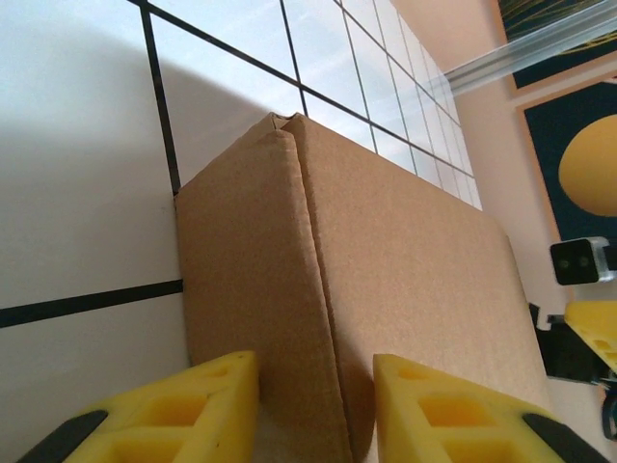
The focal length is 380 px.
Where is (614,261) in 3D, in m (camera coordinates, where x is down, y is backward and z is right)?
(0.025, -0.332, 0.271)

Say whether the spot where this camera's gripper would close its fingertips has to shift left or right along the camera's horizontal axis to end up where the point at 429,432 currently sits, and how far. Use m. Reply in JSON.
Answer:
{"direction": "right", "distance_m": 0.018}

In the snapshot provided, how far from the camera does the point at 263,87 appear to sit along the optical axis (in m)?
0.186

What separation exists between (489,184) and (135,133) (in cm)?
76.9

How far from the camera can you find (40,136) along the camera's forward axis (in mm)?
95

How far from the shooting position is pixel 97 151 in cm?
10.7

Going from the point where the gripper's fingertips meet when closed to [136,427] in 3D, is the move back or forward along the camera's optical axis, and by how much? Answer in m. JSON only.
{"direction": "back", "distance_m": 0.034}

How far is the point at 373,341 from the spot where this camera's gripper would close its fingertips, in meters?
0.018

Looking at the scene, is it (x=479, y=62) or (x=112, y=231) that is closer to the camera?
(x=112, y=231)

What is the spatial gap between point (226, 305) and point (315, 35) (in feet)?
0.703

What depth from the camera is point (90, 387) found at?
0.300ft

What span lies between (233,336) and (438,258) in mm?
93

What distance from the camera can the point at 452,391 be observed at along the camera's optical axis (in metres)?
0.072

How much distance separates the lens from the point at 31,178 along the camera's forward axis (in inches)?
3.60

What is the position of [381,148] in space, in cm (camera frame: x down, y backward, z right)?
(-7.0, -31.0, 6.1)

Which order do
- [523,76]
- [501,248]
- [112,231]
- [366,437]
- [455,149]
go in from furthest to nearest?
[523,76] → [455,149] → [501,248] → [112,231] → [366,437]

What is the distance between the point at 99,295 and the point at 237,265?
0.119 ft

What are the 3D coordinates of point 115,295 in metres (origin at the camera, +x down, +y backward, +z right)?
(0.017, -0.102, -0.051)

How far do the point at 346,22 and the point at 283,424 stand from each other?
31.2 centimetres

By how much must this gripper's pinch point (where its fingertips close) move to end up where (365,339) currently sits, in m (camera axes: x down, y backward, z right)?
(-0.008, -0.003, 0.014)

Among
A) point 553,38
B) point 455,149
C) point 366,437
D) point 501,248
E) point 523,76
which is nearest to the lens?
point 366,437

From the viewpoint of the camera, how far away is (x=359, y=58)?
12.51 inches

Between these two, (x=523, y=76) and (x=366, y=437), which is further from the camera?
(x=523, y=76)

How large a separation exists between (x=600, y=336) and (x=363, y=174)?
0.791ft

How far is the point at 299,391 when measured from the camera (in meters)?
0.088

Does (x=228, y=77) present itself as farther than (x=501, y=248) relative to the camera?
No

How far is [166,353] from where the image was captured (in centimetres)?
11.0
